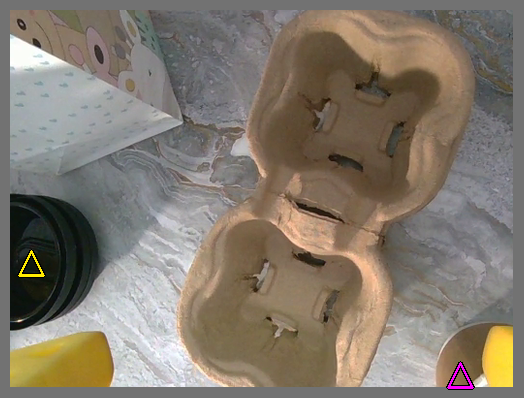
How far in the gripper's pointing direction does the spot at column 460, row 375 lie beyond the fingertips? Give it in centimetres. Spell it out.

five centimetres

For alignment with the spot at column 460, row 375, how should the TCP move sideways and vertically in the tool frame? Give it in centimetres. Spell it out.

right seven centimetres, then down seven centimetres

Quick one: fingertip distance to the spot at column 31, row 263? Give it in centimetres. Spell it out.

twenty-six centimetres

